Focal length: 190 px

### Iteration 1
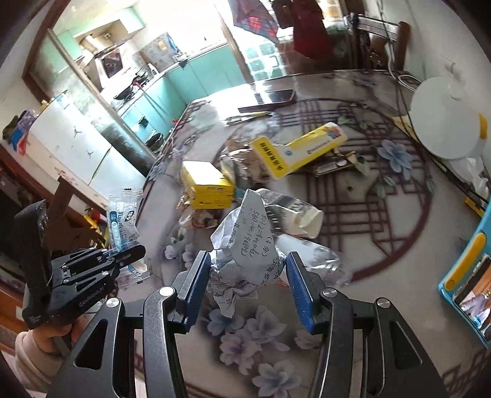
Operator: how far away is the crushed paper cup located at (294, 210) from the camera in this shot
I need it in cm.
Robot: 22.4 centimeters

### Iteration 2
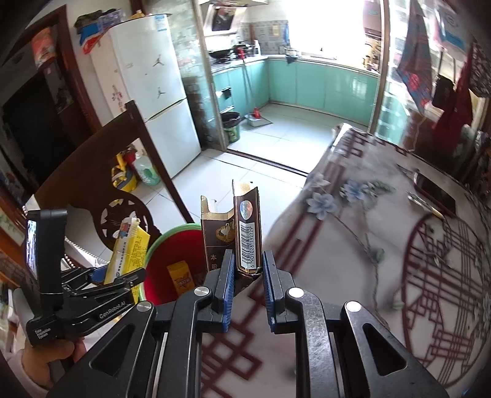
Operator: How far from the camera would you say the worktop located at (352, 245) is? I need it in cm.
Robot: 28.4 centimeters
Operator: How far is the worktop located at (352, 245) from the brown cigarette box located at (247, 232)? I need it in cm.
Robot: 25.2 centimeters
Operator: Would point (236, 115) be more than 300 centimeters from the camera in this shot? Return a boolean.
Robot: false
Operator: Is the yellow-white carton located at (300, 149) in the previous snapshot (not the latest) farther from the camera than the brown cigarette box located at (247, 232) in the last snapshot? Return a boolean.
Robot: true
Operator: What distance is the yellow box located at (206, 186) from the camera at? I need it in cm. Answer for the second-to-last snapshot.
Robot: 25.0 centimeters
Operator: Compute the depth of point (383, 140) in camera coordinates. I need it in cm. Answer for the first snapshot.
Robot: 27.8 centimeters
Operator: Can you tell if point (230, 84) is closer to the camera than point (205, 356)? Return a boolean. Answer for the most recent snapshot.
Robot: false
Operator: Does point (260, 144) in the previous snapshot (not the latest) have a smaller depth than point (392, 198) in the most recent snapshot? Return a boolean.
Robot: true
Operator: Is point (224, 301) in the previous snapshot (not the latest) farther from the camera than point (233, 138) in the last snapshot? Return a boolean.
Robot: false
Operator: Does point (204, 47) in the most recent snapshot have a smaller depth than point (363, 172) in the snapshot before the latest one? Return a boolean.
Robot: false
